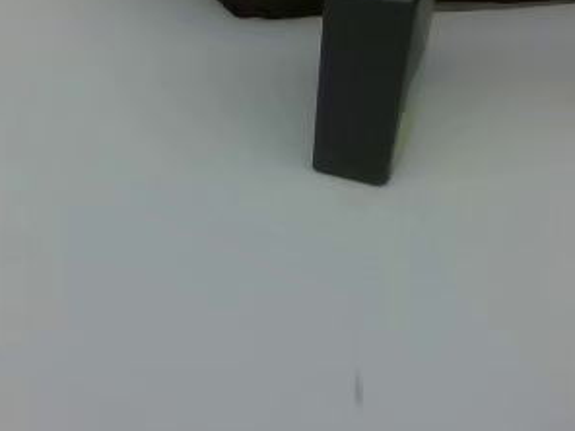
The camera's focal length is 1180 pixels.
What's the camera depth reading for the spot at (x=251, y=342) (mm)? Roughly is fine. Format: JSON
=> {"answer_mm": 438}
Measure the straight-line distance from the spot at (x=251, y=342) to the spot at (x=507, y=107). [mm] Roughly is fine. Format: JSON
=> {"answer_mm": 165}
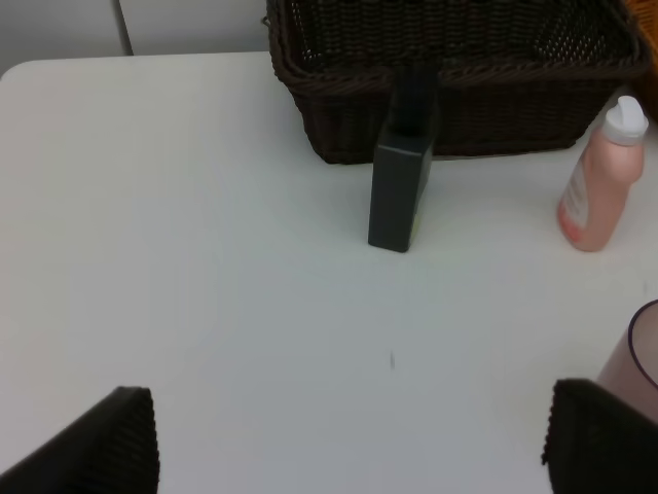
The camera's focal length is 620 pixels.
What's the camera depth reading for the spot at (x=545, y=395) (mm)? Roughly is fine. Format: JSON
=> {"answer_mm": 409}
Measure the straight-line distance from the spot at (x=545, y=395) to the spot at (x=344, y=133). [mm] Roughly is fine. Format: JSON
=> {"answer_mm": 250}
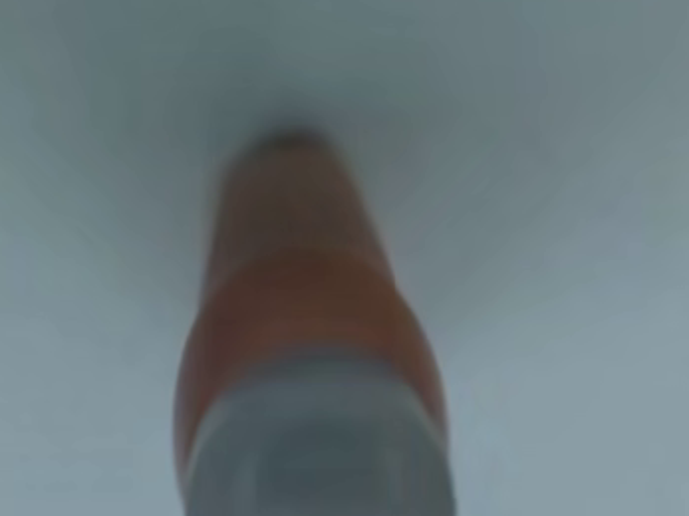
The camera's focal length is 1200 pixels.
What's the camera depth reading for the spot at (x=517, y=483) (mm)? Roughly is fine. Format: JSON
=> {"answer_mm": 229}
Measure the straight-line distance from the spot at (x=251, y=485) to the spot at (x=106, y=356). [mm] Roughly is fine. Format: JSON
=> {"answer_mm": 106}
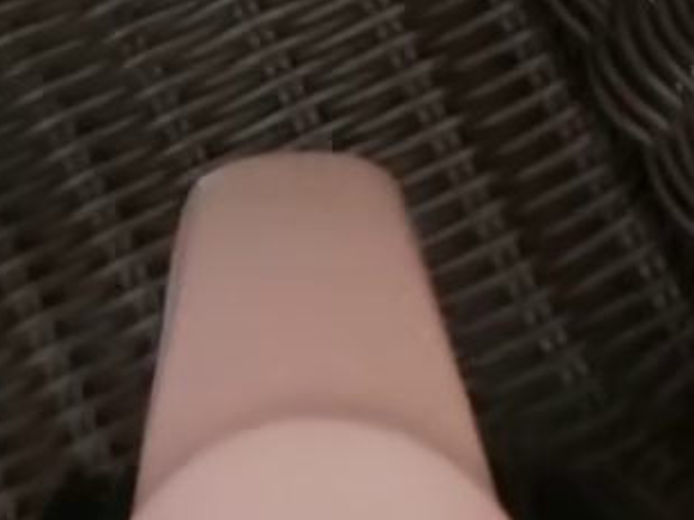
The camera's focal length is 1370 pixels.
What's the camera depth reading for the spot at (x=690, y=365) (mm)? Roughly is fine. Format: JSON
=> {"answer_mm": 245}
Measure the straight-line distance from the spot at (x=163, y=211) to the spot at (x=690, y=365). [mm] Roughly is fine. Format: JSON
=> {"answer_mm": 96}
